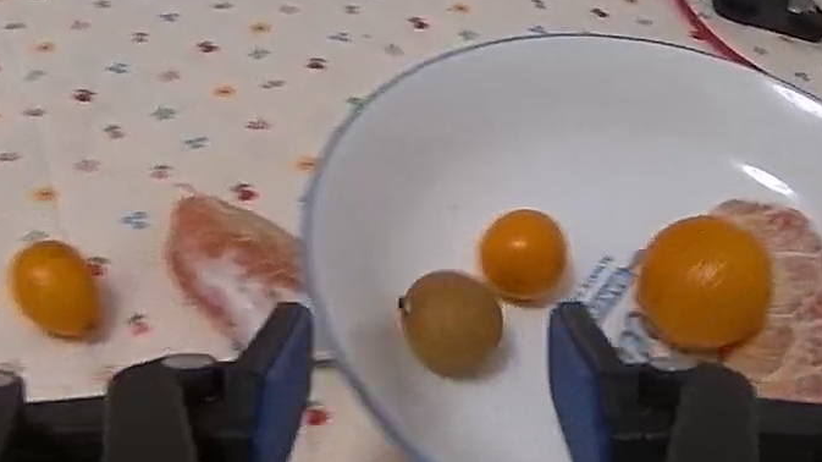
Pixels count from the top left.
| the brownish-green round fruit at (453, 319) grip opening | 1.1in |
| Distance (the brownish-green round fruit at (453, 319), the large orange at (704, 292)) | 2.6in |
